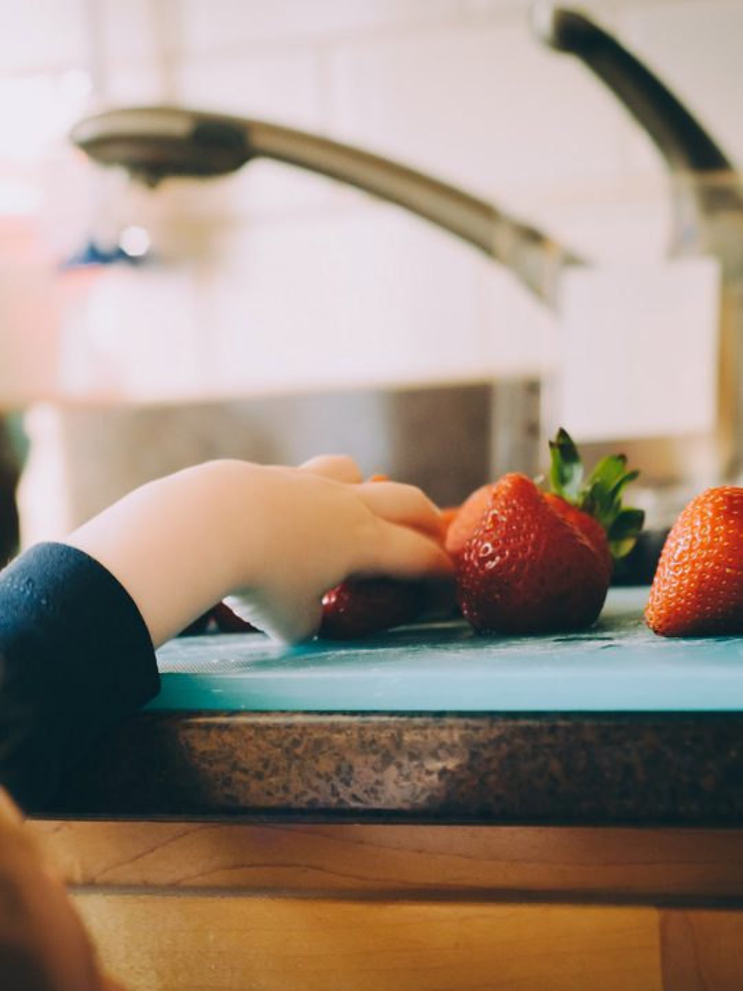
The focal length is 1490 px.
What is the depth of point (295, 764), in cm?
28.4
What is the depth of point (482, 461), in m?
0.705
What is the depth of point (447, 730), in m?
0.280
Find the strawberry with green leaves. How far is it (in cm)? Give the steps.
Location: (546, 547)
Endpoints: (474, 626), (623, 457)
Size in the image = √((623 - 474)² + (626 - 457)²) = 225 px
Actual size ≈ 5.2 cm
Distance = focal length · actual size / size in the image = 1490 · 5.2 / 225 = 34.4 cm
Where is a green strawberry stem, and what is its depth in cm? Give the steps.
Location: (596, 492)
Endpoints: (555, 438), (636, 540)
Size in the image = √((636 - 555)² + (540 - 438)²) = 130 px
Actual size ≈ 3.4 cm
Distance = focal length · actual size / size in the image = 1490 · 3.4 / 130 = 39.0 cm
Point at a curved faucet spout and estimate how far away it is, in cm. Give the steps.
Location: (322, 156)
Endpoints: (79, 123), (578, 259)
Size in the image = √((578 - 79)² + (259 - 123)²) = 517 px
Actual size ≈ 18.4 cm
Distance = focal length · actual size / size in the image = 1490 · 18.4 / 517 = 53.0 cm
